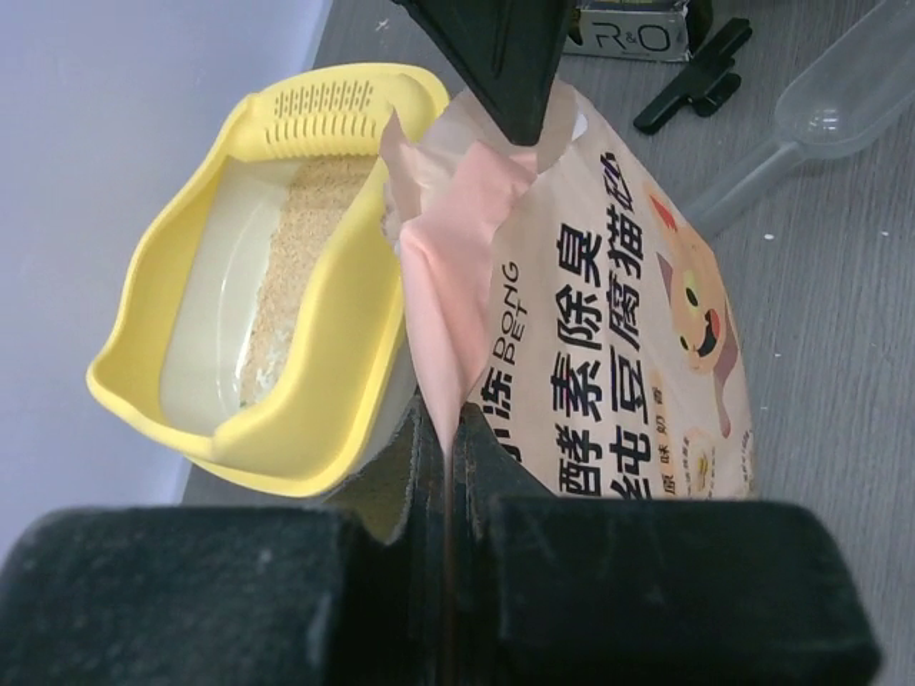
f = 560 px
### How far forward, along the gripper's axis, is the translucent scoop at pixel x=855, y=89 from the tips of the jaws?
27.8 centimetres.

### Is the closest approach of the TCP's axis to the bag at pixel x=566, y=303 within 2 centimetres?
No.

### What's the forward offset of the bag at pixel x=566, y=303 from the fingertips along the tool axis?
6.0 centimetres.

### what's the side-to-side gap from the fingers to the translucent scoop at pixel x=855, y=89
Right 26.5 centimetres.

